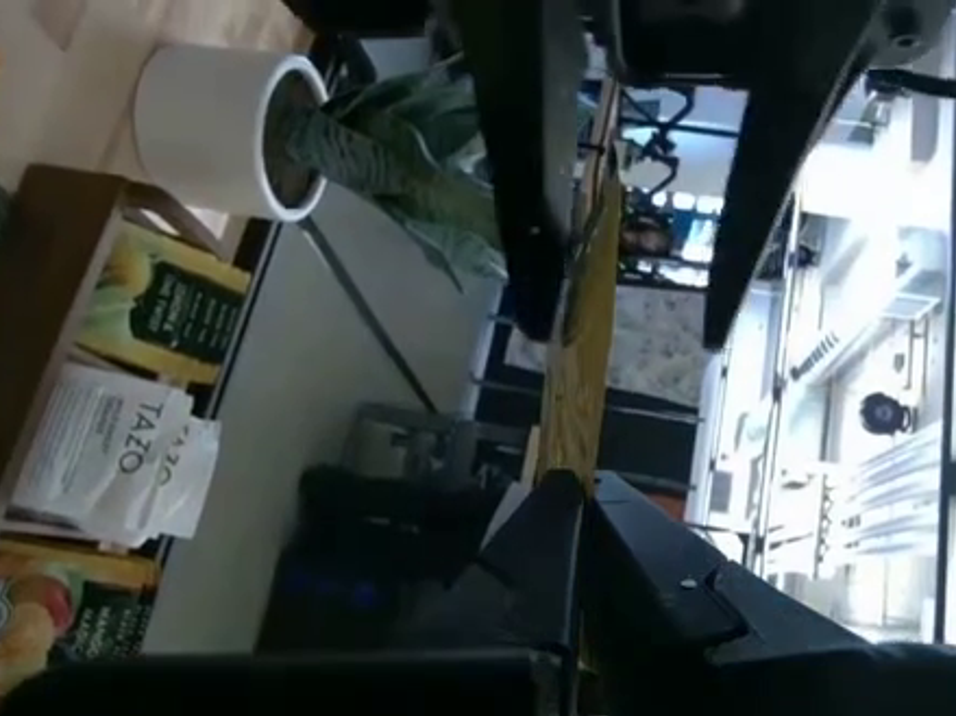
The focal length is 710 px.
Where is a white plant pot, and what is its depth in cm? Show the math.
Position in the image: (207, 85)
Edges: (223, 211), (238, 50)
Size in pixels = √((238 − 223)² + (211 − 50)²) = 162 px
Actual size ≈ 8.9 cm
Distance from the camera = focal length × actual size / size in pixels = 710 × 8.9 / 162 = 39.0 cm
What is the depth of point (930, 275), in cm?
392.1
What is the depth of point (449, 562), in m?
2.797
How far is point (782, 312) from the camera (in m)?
4.603
